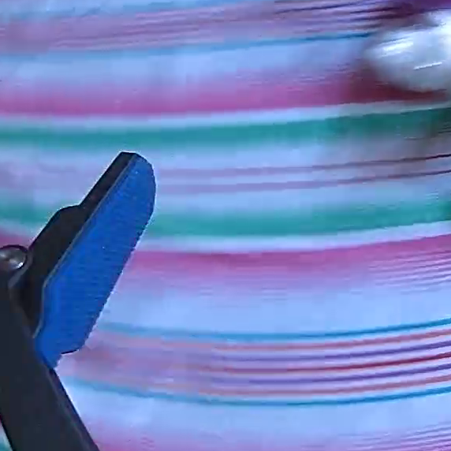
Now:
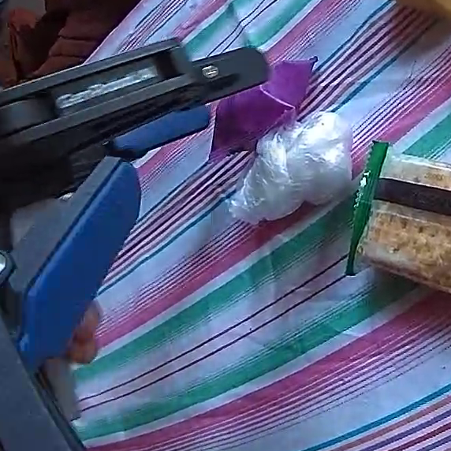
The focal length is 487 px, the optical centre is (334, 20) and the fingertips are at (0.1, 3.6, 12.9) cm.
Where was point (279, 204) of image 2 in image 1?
[427, 78]
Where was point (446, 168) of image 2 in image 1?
out of view
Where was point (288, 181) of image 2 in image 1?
[446, 63]
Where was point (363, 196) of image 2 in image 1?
out of view
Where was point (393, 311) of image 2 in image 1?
out of view
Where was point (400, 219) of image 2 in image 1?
out of view
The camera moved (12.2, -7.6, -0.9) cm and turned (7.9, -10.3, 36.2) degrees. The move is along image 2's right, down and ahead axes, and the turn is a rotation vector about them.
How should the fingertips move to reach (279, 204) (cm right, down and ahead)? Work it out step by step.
Match in image 1: (427, 78)
Lens distortion: noticeable, but triangulation still works here
Without the rotation = (427, 78) rotated by (-7.9, 10.3, -36.2) degrees = (558, 48)
Shift in x = 558 − 279 = 279 px
Pixels from centre = 558 − 334 = 224 px
Depth = (focal length × move right − pixels from centre × move ahead) / shift = (487 × 12.2 − 224 × (-0.9)) / 279 = (5941.4 − (-201.6)) / 279 = 6143 / 279 = 22.0 cm
Right of the camera ≈ -2.6 cm
Down from the camera ≈ 8.8 cm
Offset = (right, down, depth) − fingertips = (-2.6, 8.8, 22.0) − (0.1, 3.6, 12.9) = (-2.7, 5.2, 9.1) cm
Between the fingers? no
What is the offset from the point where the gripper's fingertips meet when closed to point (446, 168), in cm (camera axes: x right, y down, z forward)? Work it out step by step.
Match in image 1: out of view, so can't triangulate
Depth ≈ 18.4 cm
Right of the camera ≈ 4.5 cm
Down from the camera ≈ 5.9 cm
Offset = (right, down, depth) − fingertips = (4.5, 5.9, 18.4) − (0.1, 3.6, 12.9) = (4.4, 2.3, 5.5) cm
Between the fingers? no
